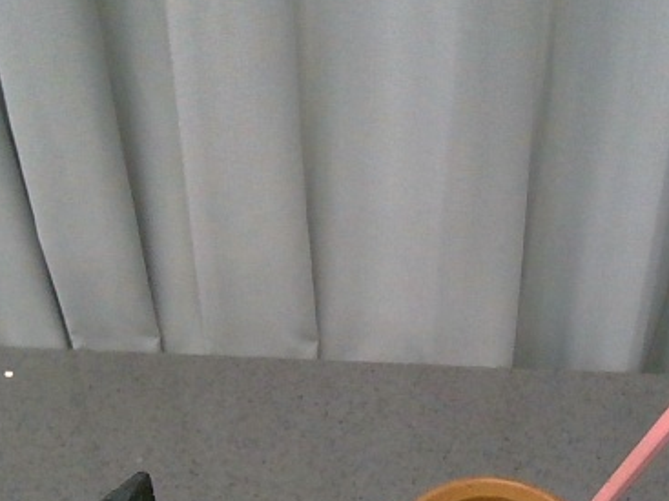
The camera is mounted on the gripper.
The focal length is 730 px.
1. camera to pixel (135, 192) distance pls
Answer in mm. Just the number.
614
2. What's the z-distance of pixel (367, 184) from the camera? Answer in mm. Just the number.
583
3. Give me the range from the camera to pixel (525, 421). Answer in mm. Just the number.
543
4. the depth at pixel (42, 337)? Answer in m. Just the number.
0.659
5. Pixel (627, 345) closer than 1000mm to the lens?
Yes
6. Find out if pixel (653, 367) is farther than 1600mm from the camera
No
